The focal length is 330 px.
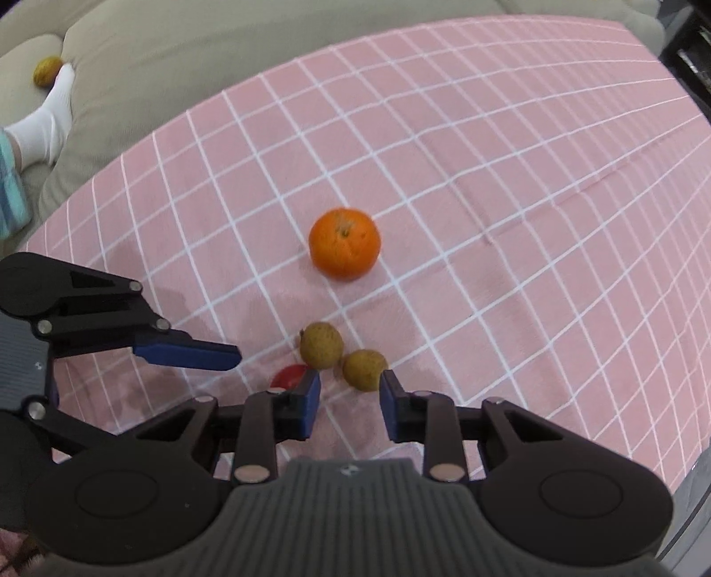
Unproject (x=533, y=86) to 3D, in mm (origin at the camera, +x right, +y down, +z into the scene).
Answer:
(189, -224, 255)

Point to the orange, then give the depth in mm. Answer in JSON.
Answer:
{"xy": [345, 244], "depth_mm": 185}

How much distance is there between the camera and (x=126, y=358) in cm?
20.4

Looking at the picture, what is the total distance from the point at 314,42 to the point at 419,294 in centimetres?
29.6

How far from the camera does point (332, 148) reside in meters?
0.235

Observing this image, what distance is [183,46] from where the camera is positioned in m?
0.268

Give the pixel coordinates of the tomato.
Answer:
[289, 377]

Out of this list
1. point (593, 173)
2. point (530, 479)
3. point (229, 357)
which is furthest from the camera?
point (593, 173)

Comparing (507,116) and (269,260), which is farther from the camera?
(507,116)

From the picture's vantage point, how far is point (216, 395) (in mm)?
201

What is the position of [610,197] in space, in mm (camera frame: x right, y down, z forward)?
(242, -96, 230)

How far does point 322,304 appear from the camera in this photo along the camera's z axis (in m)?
0.212

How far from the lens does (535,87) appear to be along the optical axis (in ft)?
0.835

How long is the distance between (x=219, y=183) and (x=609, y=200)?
1.117ft

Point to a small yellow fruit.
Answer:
(45, 71)

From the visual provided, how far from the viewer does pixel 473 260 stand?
218 millimetres

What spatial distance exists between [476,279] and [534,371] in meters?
0.078

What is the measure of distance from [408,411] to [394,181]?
17.7 cm

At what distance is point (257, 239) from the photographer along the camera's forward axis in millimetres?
221

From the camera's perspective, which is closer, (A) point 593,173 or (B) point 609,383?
(B) point 609,383
